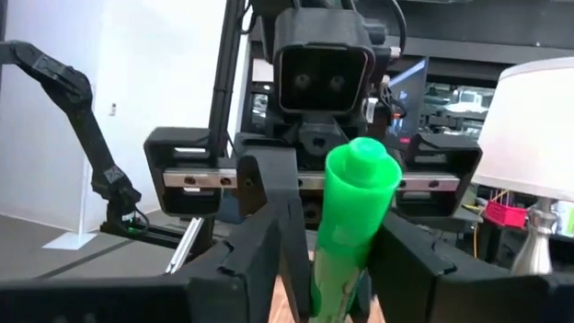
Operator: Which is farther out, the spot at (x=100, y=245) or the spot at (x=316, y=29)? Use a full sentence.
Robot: Between the spot at (x=100, y=245) and the spot at (x=316, y=29), the greater distance from the camera belongs to the spot at (x=100, y=245).
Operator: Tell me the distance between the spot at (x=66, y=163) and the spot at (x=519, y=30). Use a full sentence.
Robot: The spot at (x=66, y=163) and the spot at (x=519, y=30) sit about 4.97 metres from each other.
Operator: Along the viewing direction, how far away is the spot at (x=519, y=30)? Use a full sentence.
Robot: The spot at (x=519, y=30) sits 3.38 metres from the camera.
